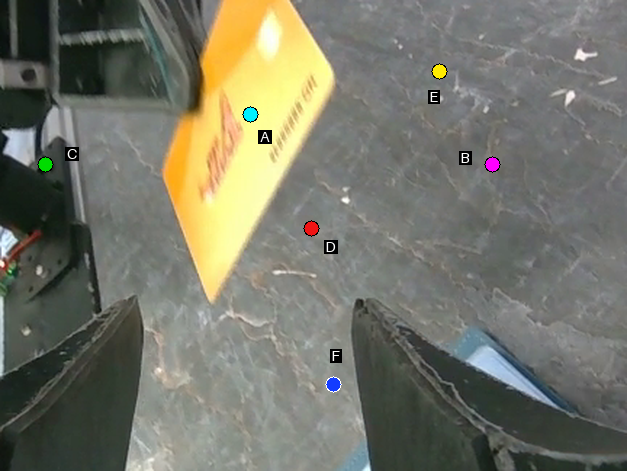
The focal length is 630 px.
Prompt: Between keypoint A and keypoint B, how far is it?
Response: ~20.1 cm

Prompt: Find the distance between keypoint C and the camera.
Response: ~61.7 cm

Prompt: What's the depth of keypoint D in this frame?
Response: ~38.3 cm

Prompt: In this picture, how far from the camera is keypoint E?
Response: ~37.8 cm

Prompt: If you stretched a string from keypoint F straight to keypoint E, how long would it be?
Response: ~19.2 cm

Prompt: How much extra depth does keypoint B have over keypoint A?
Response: ~17.1 cm

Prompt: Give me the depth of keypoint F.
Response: ~32.4 cm

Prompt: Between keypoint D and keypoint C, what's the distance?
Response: ~36.5 cm

